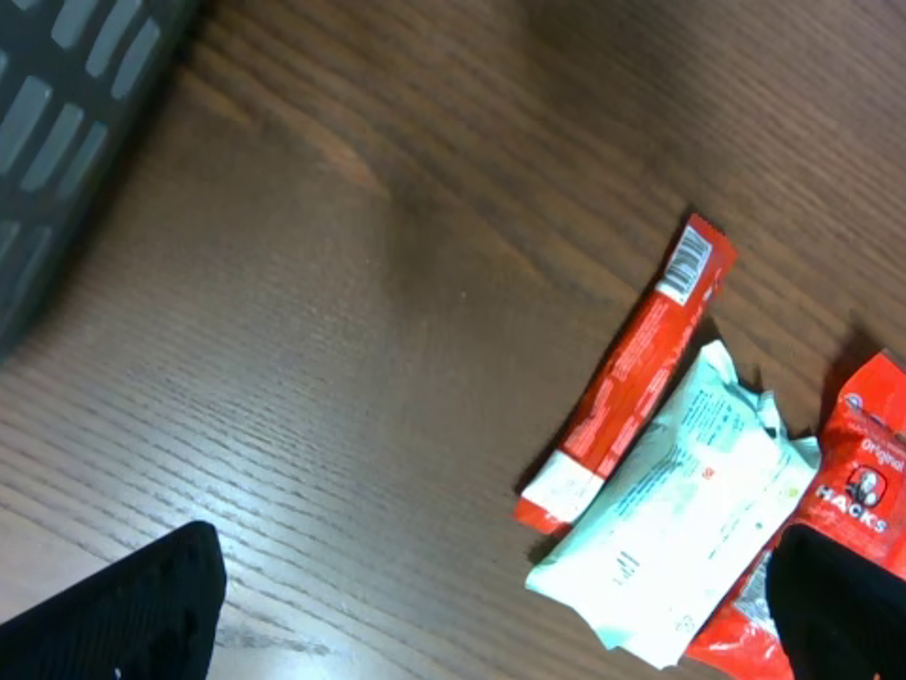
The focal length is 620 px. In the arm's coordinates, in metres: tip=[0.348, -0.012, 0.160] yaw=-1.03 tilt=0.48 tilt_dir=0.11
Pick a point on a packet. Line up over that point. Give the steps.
Packet: pixel (627, 388)
Where the gripper would land: (403, 412)
Offset right in the picture ~ 0.096 m
Offset up in the picture ~ 0.011 m
Picture right, in the arm's axes = (cos(yaw), sin(yaw)) = (cos(-1.03), sin(-1.03)) = (0.515, -0.857)
Picture up, in the arm's axes = (-sin(yaw), cos(yaw)) = (0.857, 0.515)
Move = offset right * picture right + offset up * picture up = 0.096 * (0.515, -0.857) + 0.011 * (0.857, 0.515) = (0.059, -0.077) m
Target = tip + move = (0.348, -0.012) + (0.059, -0.077) = (0.407, -0.089) m
Distance to move = sqrt(0.059**2 + (-0.077)**2) = 0.097 m
Lined up before the move (within 0.02 m)? 0.097 >= 0.02, so no
